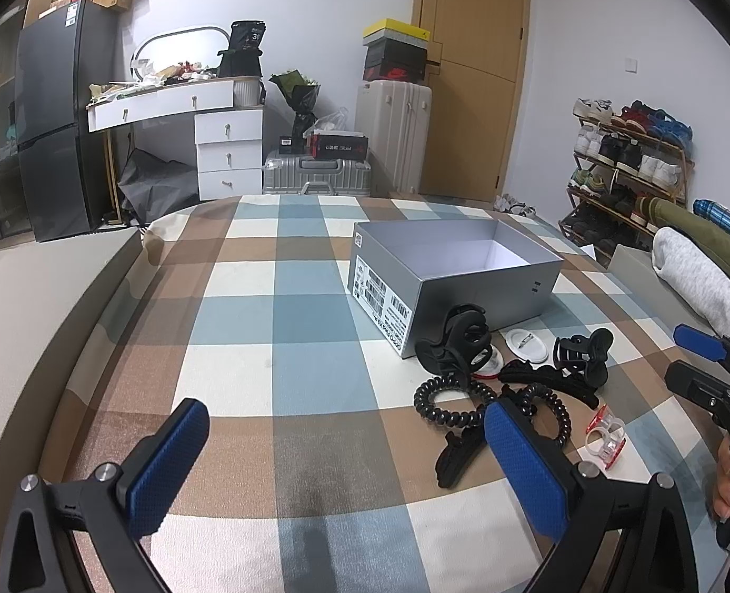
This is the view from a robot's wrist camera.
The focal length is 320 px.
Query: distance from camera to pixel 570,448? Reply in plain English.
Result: From the viewpoint of this photo, pixel 570,448 is 16.8 centimeters away.
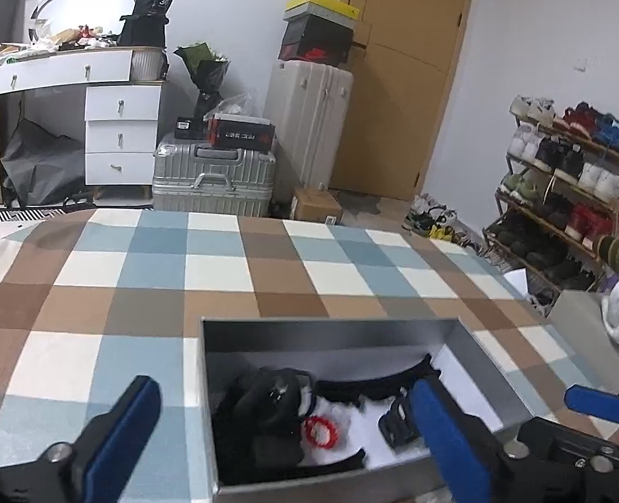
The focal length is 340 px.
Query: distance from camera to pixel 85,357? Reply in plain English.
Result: From the viewpoint of this photo, pixel 85,357 is 19.2 centimeters away.
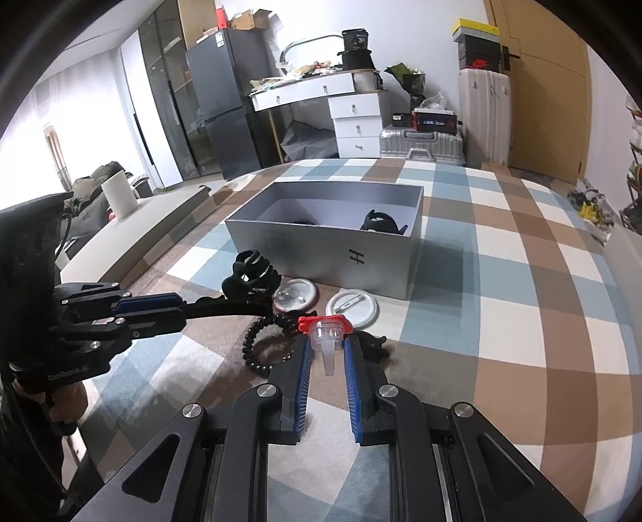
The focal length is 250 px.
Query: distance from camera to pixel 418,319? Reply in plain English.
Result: From the viewpoint of this photo, pixel 418,319 is 18.9 centimeters away.
